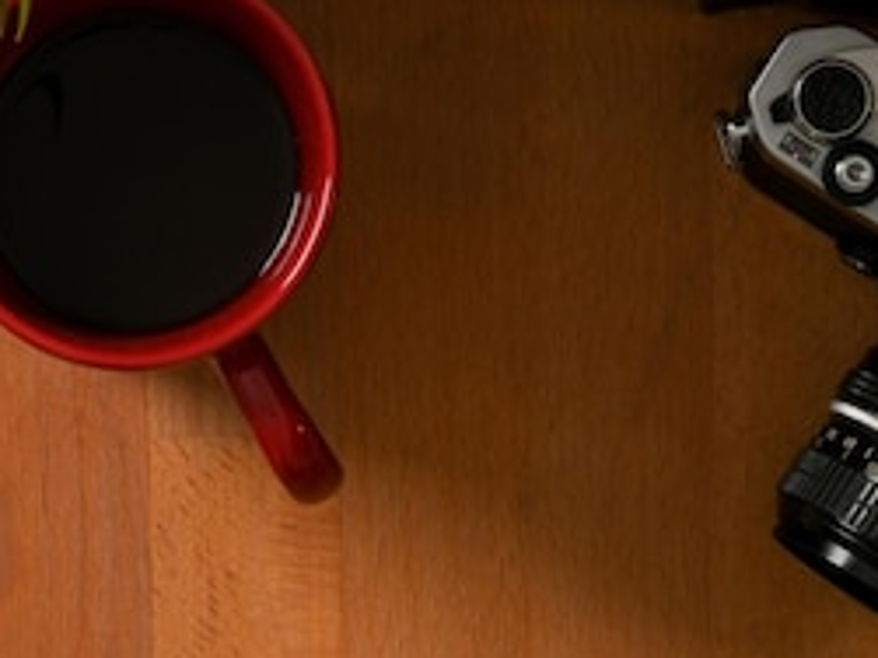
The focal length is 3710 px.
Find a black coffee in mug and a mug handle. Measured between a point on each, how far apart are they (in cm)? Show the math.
Black coffee in mug: pixel (138, 173), depth ≈ 78.7 cm
Mug handle: pixel (278, 421), depth ≈ 77.5 cm
Gap in the image plane ≈ 6.2 cm
Depth gap = 78.7 - 77.5 = 1.2 cm
Distance = √(gap in the image plane² + depth gap²) = √(6.2² + 1.2²) = 6.3 cm
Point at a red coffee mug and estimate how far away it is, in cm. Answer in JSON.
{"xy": [239, 306], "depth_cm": 77.7}
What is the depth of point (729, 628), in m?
0.826
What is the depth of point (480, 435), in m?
0.823
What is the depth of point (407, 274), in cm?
82.0
